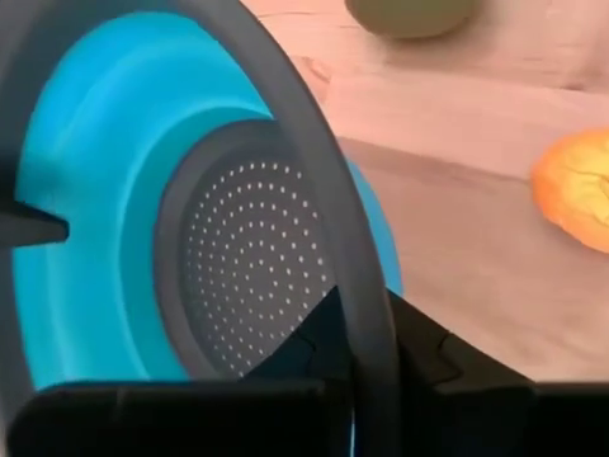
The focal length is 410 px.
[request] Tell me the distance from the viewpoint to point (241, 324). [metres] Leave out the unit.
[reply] 0.160
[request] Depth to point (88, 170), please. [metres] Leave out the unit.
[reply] 0.177
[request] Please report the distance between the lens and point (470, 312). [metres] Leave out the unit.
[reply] 0.209
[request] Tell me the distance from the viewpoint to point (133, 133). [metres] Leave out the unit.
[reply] 0.171
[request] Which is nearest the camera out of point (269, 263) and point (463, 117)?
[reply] point (269, 263)
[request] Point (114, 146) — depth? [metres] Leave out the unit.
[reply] 0.174
